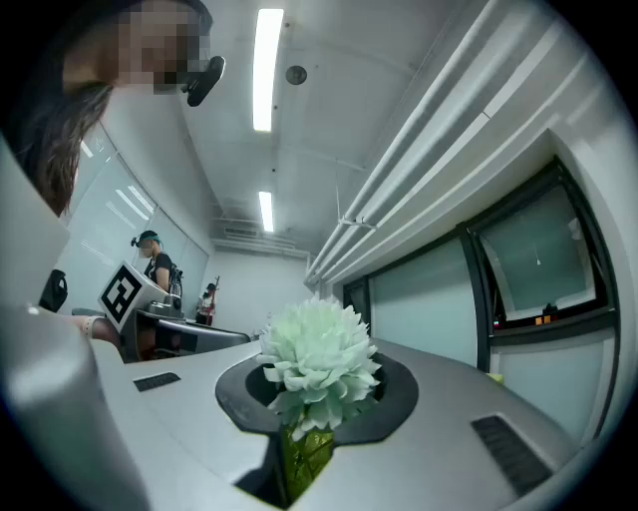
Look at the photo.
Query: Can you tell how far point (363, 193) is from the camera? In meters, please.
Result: It's 1.098 m away.
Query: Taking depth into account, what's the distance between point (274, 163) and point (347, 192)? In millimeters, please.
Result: Approximately 1352 mm.
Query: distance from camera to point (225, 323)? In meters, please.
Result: Approximately 3.121 m.
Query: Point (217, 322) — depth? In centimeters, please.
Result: I'd say 307.2 cm.
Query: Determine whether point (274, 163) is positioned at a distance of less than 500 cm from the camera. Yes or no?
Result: Yes.
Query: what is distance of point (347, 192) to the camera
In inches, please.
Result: Roughly 102.8 in.
